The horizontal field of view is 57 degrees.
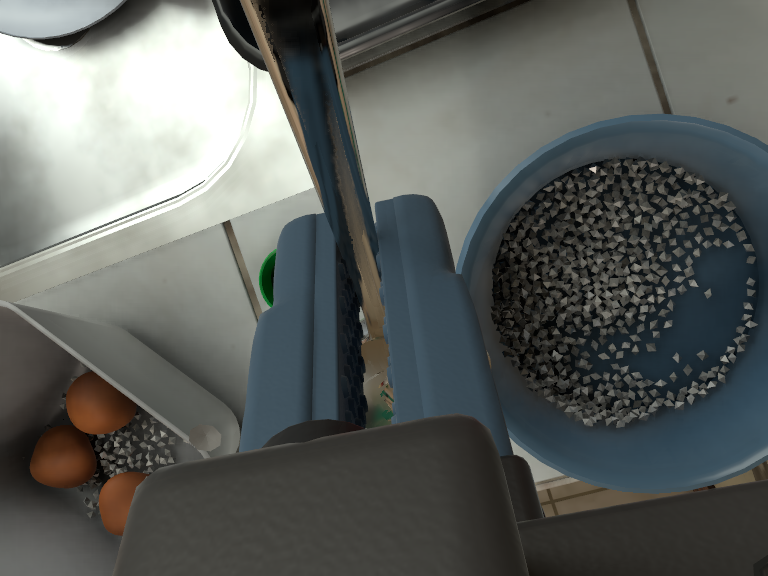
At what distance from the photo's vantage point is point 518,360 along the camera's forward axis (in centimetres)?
26.4

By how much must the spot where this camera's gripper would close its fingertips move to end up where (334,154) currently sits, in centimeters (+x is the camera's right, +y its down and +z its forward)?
(-0.4, -1.1, -2.8)

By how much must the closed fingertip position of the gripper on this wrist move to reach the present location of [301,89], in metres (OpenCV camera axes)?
(-0.007, -0.018, -0.036)

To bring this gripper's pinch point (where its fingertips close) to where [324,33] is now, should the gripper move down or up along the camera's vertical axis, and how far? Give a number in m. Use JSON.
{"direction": "up", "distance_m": 0.023}

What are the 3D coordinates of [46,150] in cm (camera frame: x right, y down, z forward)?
(-22.3, -9.1, 47.1)

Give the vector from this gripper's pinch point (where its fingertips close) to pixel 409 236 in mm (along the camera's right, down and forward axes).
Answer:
(7, 0, -18)

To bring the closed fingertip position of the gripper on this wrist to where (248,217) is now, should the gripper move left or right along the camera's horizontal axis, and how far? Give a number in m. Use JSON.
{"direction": "left", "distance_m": 0.054}

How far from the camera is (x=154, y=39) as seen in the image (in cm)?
44.6

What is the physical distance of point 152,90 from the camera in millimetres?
450

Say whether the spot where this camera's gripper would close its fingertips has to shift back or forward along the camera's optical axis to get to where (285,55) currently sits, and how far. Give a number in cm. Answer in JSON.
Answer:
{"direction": "back", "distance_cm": 3.9}

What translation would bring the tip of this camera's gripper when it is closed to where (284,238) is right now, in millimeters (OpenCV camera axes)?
(-13, -1, -10)

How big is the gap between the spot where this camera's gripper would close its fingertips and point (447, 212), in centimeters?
16.2

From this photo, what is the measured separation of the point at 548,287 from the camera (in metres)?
0.265

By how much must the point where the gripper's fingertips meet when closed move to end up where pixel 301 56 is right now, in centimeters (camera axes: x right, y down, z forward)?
(-0.7, -2.1, -3.9)

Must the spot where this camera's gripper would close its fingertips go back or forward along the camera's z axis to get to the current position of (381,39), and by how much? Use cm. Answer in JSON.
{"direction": "forward", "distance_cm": 13.0}

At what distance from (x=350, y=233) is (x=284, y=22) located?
36mm

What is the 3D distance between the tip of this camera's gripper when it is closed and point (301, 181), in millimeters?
175

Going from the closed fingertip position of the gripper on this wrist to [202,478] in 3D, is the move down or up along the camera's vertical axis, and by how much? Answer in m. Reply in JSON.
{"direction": "down", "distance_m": 0.020}
